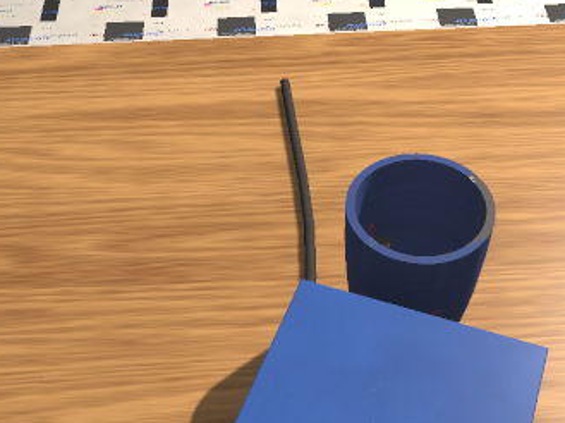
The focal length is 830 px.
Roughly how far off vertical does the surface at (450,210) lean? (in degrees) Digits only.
2

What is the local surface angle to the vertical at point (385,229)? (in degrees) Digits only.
5

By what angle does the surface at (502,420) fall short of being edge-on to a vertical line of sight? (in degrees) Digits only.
90

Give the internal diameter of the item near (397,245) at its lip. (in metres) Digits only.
0.055

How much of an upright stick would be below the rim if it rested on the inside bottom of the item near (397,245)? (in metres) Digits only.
0.074

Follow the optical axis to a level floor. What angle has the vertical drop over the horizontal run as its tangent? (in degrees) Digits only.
47

